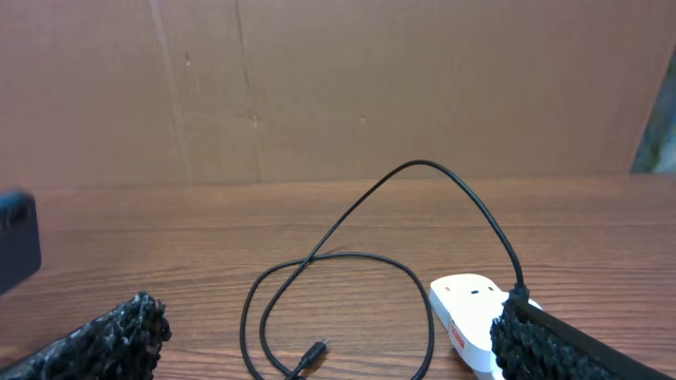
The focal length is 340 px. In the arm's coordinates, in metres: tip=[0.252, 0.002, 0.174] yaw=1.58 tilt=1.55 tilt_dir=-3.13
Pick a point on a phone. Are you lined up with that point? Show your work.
Phone: pixel (19, 236)
Spot straight below the gripper: below the picture
Offset right in the picture ≈ -0.216 m
Offset up in the picture ≈ 0.120 m
Picture right, in the arm's axes = (cos(yaw), sin(yaw)) = (cos(1.58), sin(1.58)) = (-0.009, 1.000)
Picture up, in the arm's axes = (-sin(yaw), cos(yaw)) = (-1.000, -0.009)
Move = offset right × picture right + offset up × picture up = -0.216 × (-0.009, 1.000) + 0.120 × (-1.000, -0.009) = (-0.118, -0.217) m
Target = tip + move = (0.252, 0.002) + (-0.118, -0.217) = (0.134, -0.215) m
Distance to move = √((-0.118)² + (-0.217)²) = 0.247 m
Lined up (within 0.02 m)? 0.247 ≥ 0.02, so no
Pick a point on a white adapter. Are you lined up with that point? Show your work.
White adapter: pixel (468, 297)
Spot straight below the gripper: below the picture
Offset right in the picture ≈ 0.117 m
Offset up in the picture ≈ 0.173 m
Picture right, in the arm's axes = (cos(yaw), sin(yaw)) = (cos(1.58), sin(1.58)) = (-0.009, 1.000)
Picture up, in the arm's axes = (-sin(yaw), cos(yaw)) = (-1.000, -0.009)
Move = offset right × picture right + offset up × picture up = 0.117 × (-0.009, 1.000) + 0.173 × (-1.000, -0.009) = (-0.174, 0.115) m
Target = tip + move = (0.252, 0.002) + (-0.174, 0.115) = (0.078, 0.117) m
Distance to move = √((-0.174)² + 0.115²) = 0.209 m
Lined up (within 0.02 m)? 0.209 ≥ 0.02, so no
